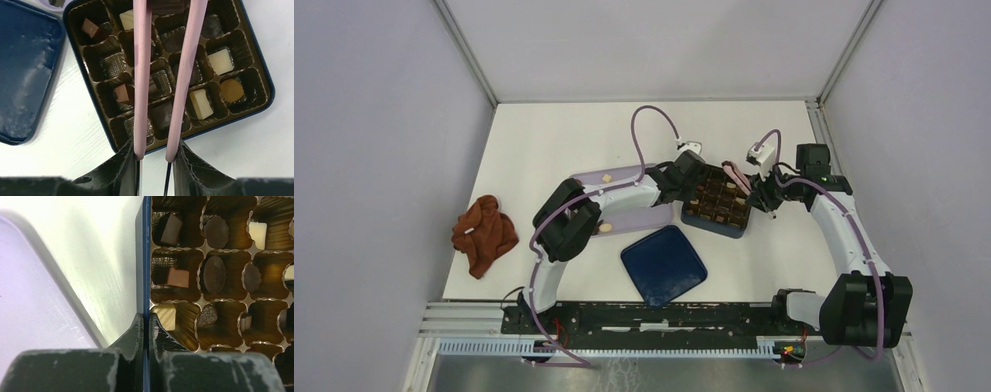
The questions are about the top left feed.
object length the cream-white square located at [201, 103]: 0.03 metres
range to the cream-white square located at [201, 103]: 0.24 metres
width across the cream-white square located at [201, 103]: 0.02 metres
